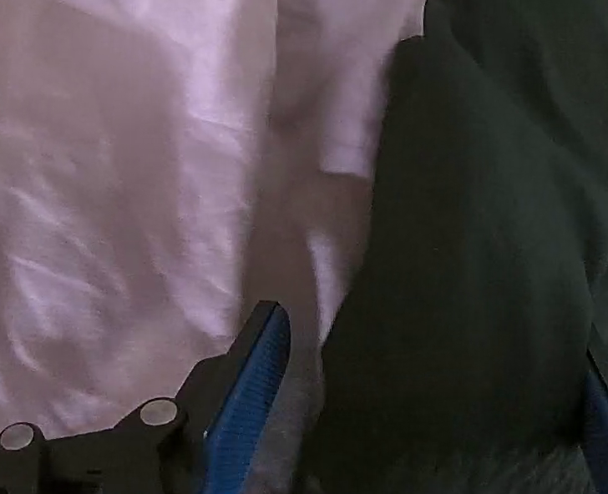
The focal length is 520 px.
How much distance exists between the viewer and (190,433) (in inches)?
3.39

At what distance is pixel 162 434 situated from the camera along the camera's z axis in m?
0.084

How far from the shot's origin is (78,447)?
8.5 cm

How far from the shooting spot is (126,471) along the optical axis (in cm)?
7.5

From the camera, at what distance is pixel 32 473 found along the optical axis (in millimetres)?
74

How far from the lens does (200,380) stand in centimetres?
10.0

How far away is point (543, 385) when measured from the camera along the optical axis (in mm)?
100
